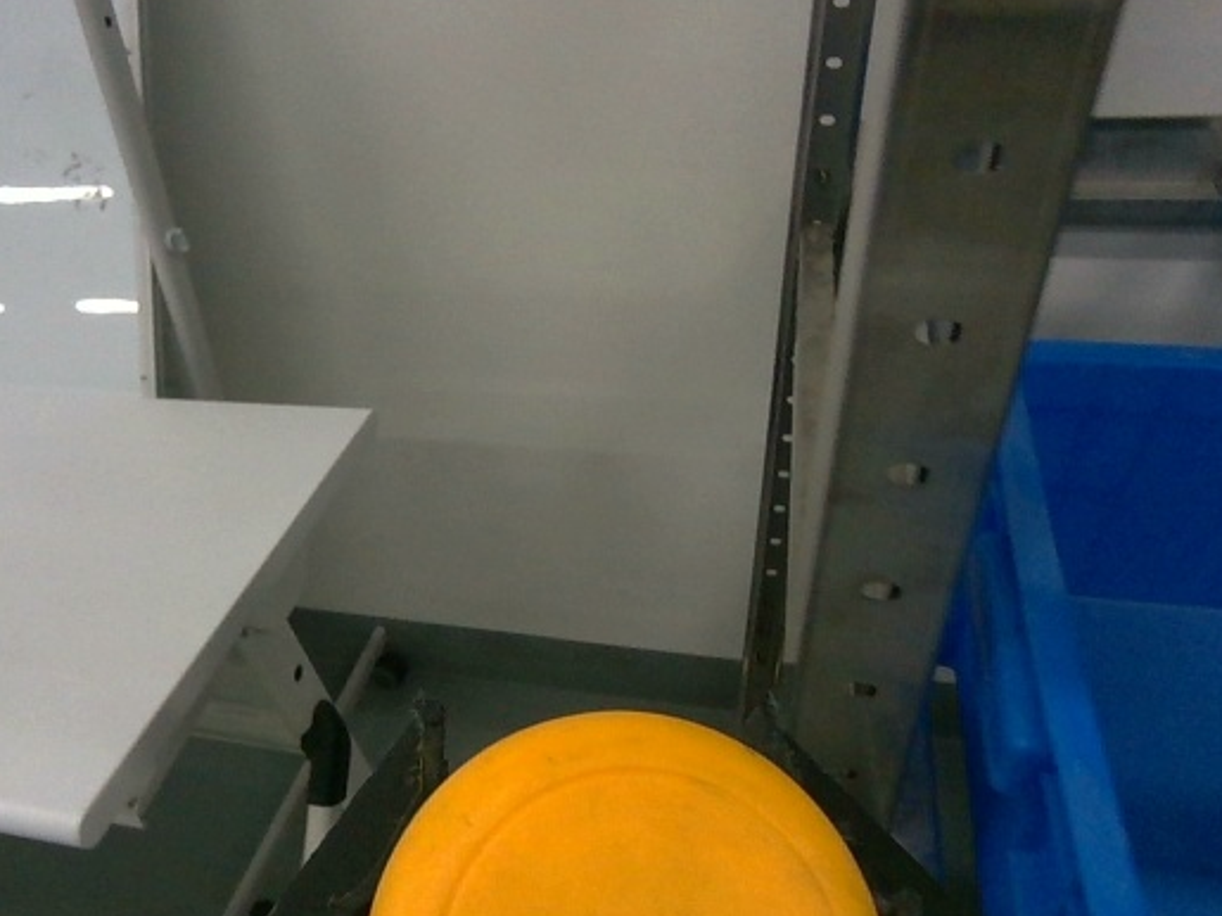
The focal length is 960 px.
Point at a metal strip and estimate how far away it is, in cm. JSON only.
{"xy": [1002, 46], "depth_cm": 23.1}
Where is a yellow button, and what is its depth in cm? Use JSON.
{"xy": [618, 900], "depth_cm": 6.6}
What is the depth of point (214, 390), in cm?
104.6
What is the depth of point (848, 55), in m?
0.78
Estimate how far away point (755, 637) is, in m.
1.17
